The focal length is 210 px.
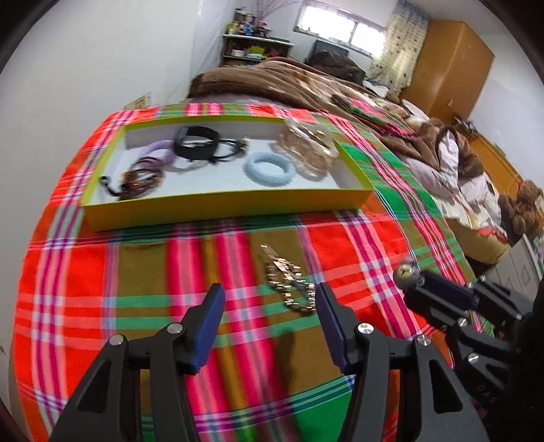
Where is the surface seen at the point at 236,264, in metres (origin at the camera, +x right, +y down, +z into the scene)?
(-0.024, 0.023, 0.154)

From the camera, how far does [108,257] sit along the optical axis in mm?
129

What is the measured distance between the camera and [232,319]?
131 millimetres

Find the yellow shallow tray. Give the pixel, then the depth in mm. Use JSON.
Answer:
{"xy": [224, 207], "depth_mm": 163}

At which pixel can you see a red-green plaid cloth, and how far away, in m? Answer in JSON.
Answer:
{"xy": [142, 258], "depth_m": 0.138}

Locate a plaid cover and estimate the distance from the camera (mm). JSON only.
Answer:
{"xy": [357, 238], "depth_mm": 196}

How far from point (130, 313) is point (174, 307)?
33mm

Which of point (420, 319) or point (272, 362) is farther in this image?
point (420, 319)

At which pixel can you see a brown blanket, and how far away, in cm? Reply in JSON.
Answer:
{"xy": [272, 78], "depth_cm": 47.6}

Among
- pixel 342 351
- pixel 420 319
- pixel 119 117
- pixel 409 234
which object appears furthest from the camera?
pixel 119 117

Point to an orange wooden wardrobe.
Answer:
(452, 64)

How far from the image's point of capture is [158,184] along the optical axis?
0.182 meters

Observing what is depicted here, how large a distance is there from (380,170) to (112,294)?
15.33 inches

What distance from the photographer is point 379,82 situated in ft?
5.866

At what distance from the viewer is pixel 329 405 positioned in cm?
10.1

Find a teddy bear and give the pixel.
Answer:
[522,207]

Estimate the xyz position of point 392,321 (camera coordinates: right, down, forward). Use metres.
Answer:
(0.108, 0.077, 0.147)

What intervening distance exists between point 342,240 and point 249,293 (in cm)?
10.0

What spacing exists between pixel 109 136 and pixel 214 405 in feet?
1.149

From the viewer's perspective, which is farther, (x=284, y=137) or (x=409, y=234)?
(x=284, y=137)

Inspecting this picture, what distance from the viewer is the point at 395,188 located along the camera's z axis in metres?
0.276

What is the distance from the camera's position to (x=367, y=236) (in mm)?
201

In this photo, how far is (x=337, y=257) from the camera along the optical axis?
0.175m
